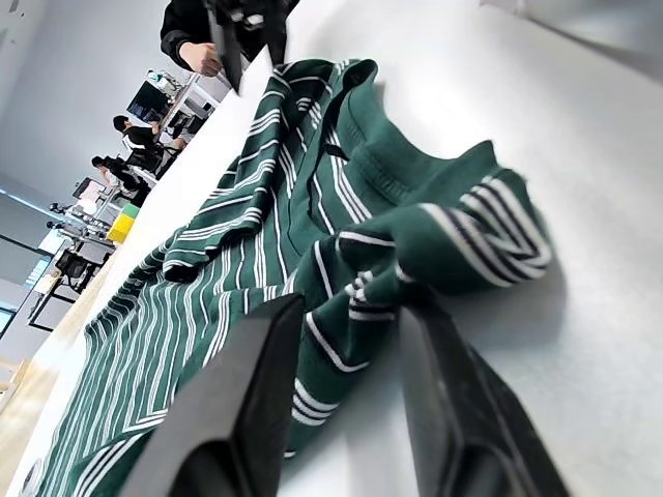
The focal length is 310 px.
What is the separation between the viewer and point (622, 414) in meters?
0.073

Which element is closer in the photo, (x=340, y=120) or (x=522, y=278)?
(x=522, y=278)

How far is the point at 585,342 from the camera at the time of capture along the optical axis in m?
0.083

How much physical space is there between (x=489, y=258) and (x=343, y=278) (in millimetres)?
51

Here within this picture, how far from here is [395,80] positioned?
0.651ft

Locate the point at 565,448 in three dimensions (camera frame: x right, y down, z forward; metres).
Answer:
(0.056, 0.043, 0.077)

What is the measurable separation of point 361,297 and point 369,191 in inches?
2.57

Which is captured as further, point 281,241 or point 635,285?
point 281,241

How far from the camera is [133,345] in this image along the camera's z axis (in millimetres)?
288

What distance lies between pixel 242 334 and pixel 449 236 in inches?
2.18

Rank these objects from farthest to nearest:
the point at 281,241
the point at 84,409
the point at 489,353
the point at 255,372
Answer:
the point at 84,409, the point at 281,241, the point at 489,353, the point at 255,372

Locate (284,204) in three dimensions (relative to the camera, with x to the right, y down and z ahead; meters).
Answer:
(-0.038, -0.047, 0.220)

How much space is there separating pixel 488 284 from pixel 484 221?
17 millimetres

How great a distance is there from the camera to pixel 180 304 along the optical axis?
243mm

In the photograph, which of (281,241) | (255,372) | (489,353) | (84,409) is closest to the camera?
(255,372)

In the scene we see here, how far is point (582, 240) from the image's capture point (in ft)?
0.302

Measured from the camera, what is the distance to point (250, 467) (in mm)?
60

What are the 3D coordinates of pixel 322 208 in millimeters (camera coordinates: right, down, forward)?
(-9, -35, 175)

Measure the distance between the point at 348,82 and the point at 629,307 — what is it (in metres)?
0.204

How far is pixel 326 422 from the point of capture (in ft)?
0.368

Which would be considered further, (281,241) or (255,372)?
(281,241)

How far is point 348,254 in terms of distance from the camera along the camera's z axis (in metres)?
0.108

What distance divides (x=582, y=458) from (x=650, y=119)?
10.0 centimetres
